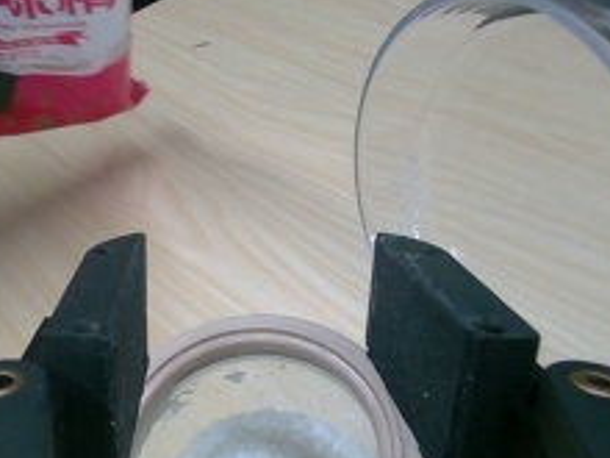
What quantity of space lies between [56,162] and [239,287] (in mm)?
180

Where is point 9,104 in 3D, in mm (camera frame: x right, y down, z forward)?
(-155, -66, 297)

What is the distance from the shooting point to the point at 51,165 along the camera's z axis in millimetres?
390

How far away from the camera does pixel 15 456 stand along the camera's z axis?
53mm

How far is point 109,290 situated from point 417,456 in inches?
3.59

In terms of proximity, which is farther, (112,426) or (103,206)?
(103,206)

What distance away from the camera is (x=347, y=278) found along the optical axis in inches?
11.83

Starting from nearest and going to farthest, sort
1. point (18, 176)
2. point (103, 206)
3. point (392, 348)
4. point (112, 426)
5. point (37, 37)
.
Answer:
point (112, 426), point (392, 348), point (37, 37), point (103, 206), point (18, 176)

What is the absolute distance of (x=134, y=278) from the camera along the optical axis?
90 millimetres

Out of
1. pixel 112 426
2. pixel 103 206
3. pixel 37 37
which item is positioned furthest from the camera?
pixel 103 206

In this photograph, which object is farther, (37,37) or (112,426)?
(37,37)

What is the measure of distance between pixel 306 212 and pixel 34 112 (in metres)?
0.159

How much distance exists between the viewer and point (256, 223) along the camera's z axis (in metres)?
0.333

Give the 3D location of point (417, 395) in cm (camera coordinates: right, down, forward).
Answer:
(1.6, 2.4, 9.0)

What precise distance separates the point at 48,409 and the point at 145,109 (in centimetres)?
39.3

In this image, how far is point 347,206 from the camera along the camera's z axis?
1.107ft

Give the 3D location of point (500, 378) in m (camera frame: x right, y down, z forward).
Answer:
(0.023, 0.018, 0.076)

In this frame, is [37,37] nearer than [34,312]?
Yes

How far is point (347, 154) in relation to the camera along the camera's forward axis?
14.59 inches

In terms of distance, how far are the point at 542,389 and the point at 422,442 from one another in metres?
0.021

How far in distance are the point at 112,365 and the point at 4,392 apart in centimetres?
1.3

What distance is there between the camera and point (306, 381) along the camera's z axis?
167 mm

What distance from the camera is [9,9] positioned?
0.254 metres
